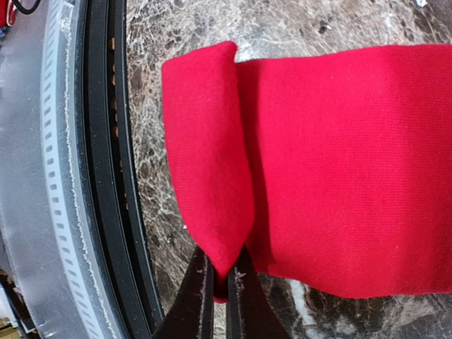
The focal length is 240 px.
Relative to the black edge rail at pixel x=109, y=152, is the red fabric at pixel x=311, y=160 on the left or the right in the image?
right

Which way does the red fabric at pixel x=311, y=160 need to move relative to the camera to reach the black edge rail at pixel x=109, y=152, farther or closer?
farther

